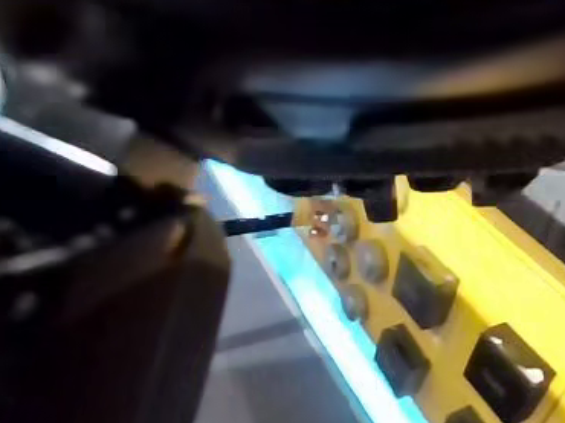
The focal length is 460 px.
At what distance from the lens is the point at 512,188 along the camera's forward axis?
3.53 inches

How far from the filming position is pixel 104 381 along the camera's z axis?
0.044 metres

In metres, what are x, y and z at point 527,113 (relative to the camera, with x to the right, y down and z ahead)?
(0.031, -0.012, 0.057)

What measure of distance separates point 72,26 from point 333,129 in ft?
0.096

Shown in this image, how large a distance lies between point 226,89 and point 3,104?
0.024m

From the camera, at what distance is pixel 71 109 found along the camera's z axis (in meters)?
0.056

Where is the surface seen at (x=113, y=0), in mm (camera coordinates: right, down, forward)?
(-15, -18, 48)

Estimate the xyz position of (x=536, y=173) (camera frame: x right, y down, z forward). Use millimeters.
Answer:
(41, -6, 72)

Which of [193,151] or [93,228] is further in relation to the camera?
[193,151]

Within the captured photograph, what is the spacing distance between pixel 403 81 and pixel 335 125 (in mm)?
11

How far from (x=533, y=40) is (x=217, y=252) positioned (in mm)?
43

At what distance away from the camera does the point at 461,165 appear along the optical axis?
2.71 inches

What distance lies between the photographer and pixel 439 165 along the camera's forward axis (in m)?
0.070

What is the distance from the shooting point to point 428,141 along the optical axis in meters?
0.064

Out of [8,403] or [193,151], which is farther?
[193,151]

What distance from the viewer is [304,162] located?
0.069 meters

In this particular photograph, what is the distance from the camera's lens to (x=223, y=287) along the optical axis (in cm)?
6.2

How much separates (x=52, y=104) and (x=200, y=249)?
2.1cm

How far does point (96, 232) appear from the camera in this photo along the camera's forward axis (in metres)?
0.041
